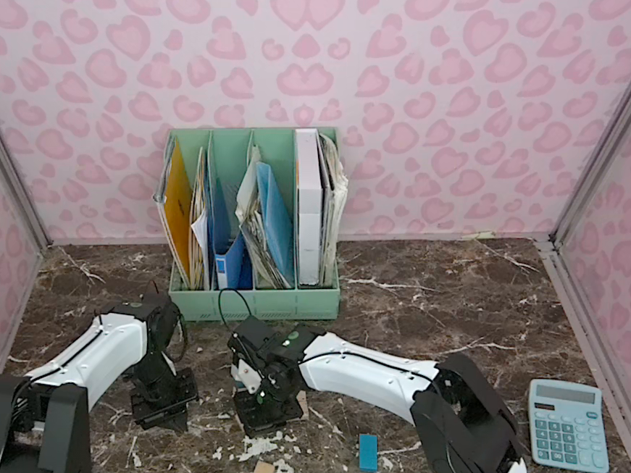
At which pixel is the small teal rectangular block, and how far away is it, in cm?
(369, 445), 91.5 cm
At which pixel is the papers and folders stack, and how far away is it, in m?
(237, 220), 0.960 m
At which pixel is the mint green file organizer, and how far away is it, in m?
(254, 213), 0.959 m
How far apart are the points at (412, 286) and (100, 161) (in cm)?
70.3
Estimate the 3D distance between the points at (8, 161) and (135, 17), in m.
0.40
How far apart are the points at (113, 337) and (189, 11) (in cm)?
58.4
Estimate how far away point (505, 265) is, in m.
1.19
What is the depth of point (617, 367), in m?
1.07
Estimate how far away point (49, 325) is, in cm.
109.8
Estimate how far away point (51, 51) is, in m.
0.94
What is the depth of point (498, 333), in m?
1.07
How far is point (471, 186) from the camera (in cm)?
117.4
